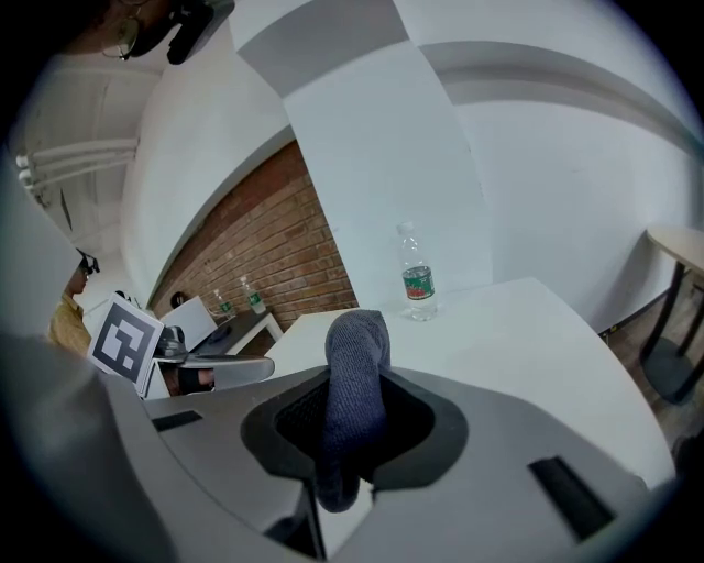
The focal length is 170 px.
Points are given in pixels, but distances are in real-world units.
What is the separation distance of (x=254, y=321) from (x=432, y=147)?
1.000m

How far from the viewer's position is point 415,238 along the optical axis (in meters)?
0.315

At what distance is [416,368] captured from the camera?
0.848 ft

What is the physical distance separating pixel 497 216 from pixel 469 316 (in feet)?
0.837

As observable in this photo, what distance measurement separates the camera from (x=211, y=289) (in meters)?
1.030

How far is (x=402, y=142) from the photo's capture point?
31.2 cm

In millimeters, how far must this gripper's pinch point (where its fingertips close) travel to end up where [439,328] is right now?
287

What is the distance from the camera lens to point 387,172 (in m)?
0.352

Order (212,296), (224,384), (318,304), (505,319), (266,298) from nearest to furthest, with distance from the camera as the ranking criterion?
(224,384) < (505,319) < (318,304) < (266,298) < (212,296)

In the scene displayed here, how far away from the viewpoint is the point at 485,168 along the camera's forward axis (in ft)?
0.930

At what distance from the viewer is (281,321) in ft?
3.077

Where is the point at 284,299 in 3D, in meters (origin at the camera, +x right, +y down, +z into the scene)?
(-0.394, 0.091, 0.854)

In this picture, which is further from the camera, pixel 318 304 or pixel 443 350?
pixel 318 304

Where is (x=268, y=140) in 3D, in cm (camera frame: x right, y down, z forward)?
(-30.0, -48.5, 42.2)

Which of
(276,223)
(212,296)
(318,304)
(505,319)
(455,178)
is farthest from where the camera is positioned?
(212,296)

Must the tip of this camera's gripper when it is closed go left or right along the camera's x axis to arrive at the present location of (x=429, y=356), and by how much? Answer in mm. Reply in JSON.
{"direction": "right", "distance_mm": 137}

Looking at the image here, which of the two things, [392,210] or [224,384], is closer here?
[224,384]

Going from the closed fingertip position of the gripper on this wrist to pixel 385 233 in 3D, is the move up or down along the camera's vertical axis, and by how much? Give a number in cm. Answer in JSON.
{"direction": "up", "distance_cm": 18.1}

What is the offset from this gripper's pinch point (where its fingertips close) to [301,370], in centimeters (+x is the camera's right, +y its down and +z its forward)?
(-12.0, 14.7, 23.9)

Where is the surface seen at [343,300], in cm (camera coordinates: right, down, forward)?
(-6.3, 8.3, 76.2)

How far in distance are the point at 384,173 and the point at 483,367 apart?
17.48 inches

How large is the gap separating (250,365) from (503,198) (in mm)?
571

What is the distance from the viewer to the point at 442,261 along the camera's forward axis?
403 mm

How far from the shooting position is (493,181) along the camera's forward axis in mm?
290

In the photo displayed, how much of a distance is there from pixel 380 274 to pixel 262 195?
643 millimetres

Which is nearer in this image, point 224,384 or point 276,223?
point 224,384

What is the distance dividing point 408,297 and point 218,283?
1.253m
